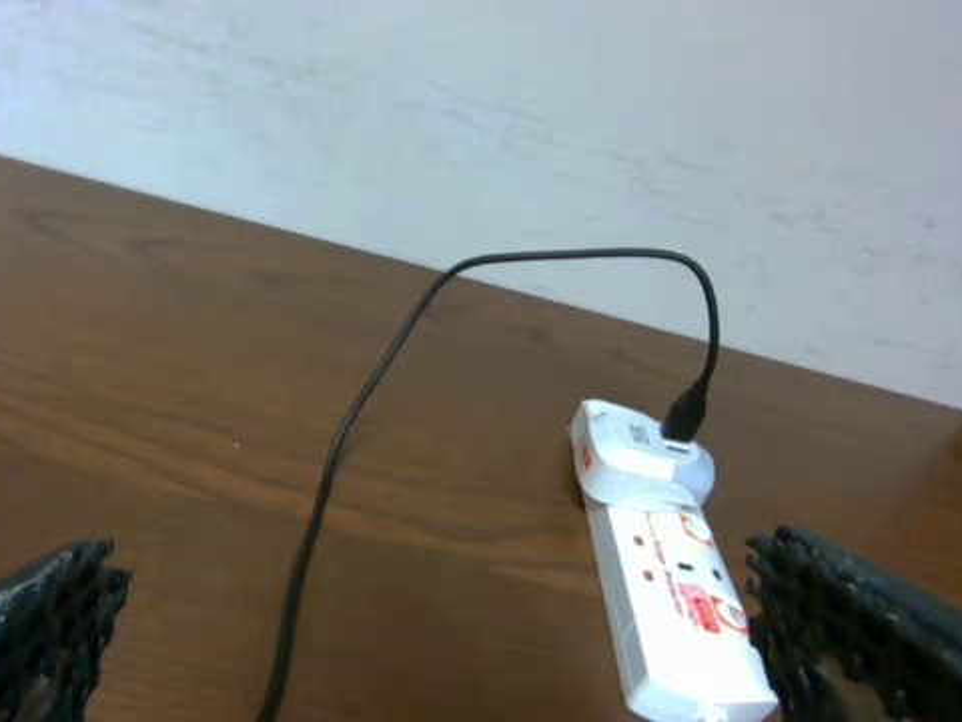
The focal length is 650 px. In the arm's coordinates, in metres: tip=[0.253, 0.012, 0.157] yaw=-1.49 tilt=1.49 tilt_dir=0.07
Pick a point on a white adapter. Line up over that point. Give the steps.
White adapter: at (690, 662)
Where the gripper would land: below the picture
Offset right in the picture ≈ 0.144 m
Offset up in the picture ≈ 0.108 m
Picture right, in the arm's axes = (cos(yaw), sin(yaw)) = (cos(-1.49), sin(-1.49)) = (0.081, -0.997)
Picture up, in the arm's axes = (-sin(yaw), cos(yaw)) = (0.997, 0.081)
Move = offset right × picture right + offset up × picture up = 0.144 × (0.081, -0.997) + 0.108 × (0.997, 0.081) = (0.119, -0.135) m
New position = tip + move = (0.253, 0.012) + (0.119, -0.135) = (0.372, -0.123) m
Distance to move = √(0.119² + (-0.135)²) = 0.180 m
Lined up before the move (within 0.02 m)? 0.180 ≥ 0.02, so no
